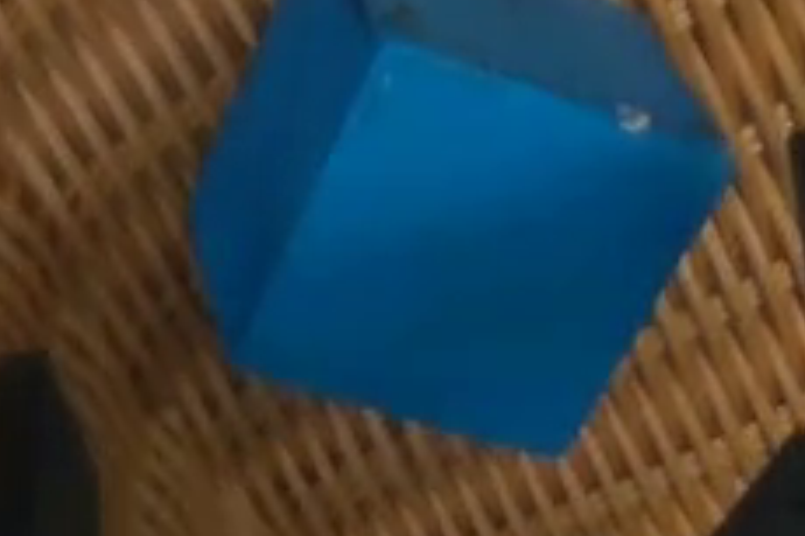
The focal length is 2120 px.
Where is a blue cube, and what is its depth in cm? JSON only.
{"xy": [460, 180], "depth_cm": 26.2}
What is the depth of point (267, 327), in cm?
27.4
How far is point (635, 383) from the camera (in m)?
0.350
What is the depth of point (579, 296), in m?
0.274
